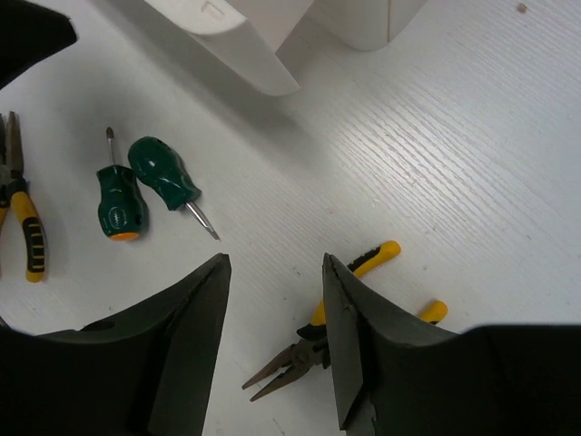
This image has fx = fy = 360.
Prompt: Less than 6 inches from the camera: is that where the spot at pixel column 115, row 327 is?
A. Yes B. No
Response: A

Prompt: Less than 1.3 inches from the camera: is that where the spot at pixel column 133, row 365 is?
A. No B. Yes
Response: A

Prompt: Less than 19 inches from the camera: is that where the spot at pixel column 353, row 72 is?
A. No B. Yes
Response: B

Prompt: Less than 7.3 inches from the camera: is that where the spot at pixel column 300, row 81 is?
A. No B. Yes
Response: A

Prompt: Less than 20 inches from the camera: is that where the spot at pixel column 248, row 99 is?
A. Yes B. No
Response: A

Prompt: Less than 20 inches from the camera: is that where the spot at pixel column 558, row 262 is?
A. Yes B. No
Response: A

